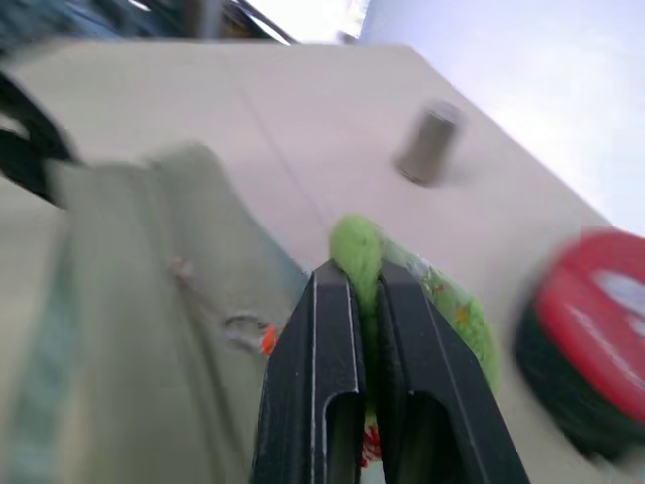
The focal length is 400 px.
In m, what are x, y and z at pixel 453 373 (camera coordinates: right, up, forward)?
(0.021, -0.020, 0.061)

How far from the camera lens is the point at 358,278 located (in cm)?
7.9

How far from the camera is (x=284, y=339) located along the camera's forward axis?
0.07m

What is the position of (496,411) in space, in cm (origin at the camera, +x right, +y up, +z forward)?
(2.6, -2.5, 5.8)

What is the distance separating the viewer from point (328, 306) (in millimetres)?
70

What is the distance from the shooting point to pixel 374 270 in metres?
0.08

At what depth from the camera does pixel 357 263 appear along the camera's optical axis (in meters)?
0.08

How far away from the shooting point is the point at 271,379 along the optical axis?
61 mm

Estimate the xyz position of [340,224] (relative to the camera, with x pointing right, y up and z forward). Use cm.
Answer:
(0.5, 0.4, 9.2)

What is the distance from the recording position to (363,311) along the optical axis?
76 mm

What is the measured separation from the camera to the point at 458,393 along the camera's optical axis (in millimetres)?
59

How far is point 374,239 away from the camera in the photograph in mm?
88
